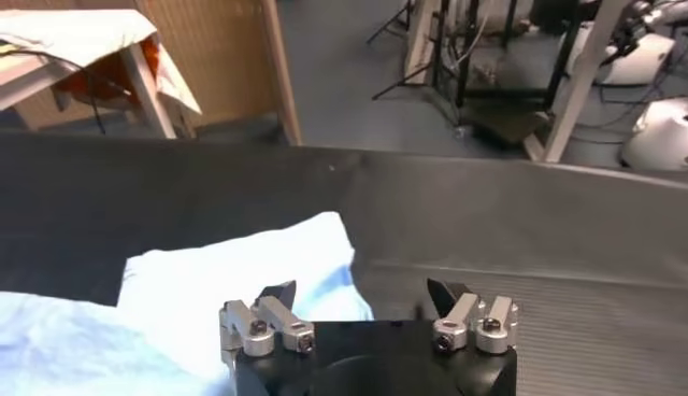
closer to viewer point (126, 313) vs point (170, 53): point (126, 313)
point (360, 232) z distance from camera: 281mm
point (198, 157) depth from viewpoint: 371mm
point (197, 100) camera depth: 1736mm
point (129, 310) distance from viewpoint: 234mm
point (126, 313)–point (356, 33) distance: 3319mm
